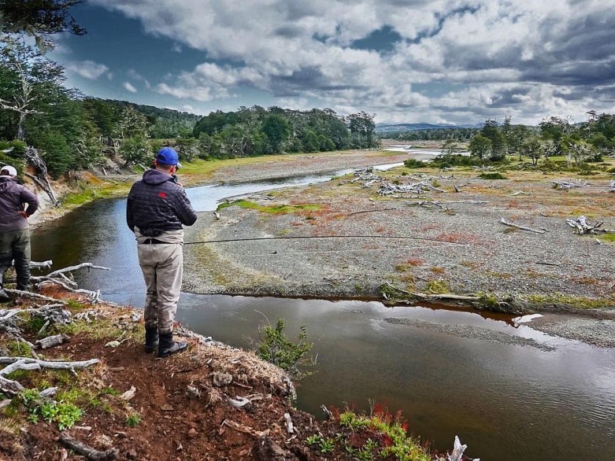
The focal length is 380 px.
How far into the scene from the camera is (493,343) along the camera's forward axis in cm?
1257

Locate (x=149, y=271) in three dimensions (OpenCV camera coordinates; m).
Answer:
(-2.71, 0.69, 6.43)

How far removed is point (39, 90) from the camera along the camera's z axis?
141ft

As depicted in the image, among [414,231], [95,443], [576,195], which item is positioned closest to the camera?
[95,443]

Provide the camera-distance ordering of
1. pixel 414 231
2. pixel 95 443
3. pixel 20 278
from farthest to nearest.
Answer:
pixel 414 231 > pixel 20 278 > pixel 95 443

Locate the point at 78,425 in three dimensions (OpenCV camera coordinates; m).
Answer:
(-2.84, 2.41, 4.62)

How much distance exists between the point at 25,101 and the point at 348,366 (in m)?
44.2

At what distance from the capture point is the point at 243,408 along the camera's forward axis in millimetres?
6009

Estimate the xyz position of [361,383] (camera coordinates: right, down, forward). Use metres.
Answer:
(1.38, 3.93, 9.83)

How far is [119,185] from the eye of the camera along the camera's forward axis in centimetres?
5499

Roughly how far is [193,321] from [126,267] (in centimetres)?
867

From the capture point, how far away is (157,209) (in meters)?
6.17

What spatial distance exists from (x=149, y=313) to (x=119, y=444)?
238 centimetres

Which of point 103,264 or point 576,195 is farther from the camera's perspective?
point 576,195

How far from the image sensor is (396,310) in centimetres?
1529

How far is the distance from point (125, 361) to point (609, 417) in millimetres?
10450

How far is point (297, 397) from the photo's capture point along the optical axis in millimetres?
8809

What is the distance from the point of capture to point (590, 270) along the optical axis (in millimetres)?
17749

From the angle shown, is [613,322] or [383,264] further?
[383,264]

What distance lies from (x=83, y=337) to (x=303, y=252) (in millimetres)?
15207

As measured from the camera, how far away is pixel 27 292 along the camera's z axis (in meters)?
7.97

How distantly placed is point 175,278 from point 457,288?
1345 centimetres

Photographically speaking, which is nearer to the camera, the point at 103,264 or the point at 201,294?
the point at 201,294
